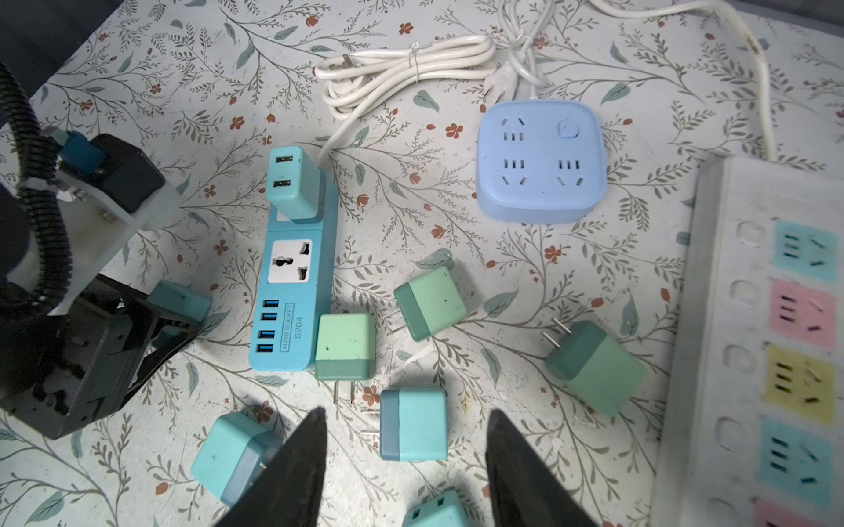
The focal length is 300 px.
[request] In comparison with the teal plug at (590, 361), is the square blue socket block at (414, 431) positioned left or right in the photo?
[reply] left
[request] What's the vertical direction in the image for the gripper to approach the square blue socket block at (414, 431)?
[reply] down
